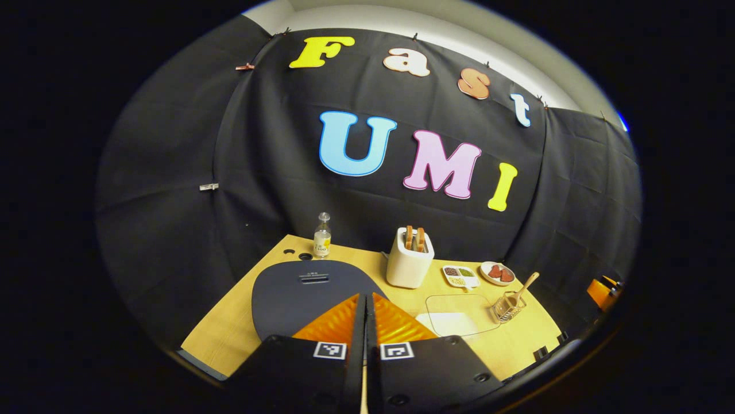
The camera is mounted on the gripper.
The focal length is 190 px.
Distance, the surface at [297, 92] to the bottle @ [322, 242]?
Around 77.8 cm.
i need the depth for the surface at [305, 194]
Around 76.7 cm.
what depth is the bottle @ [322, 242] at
Around 66.2 cm.
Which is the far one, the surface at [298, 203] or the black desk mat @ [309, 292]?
The surface at [298, 203].
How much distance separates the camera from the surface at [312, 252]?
Around 70.9 cm.
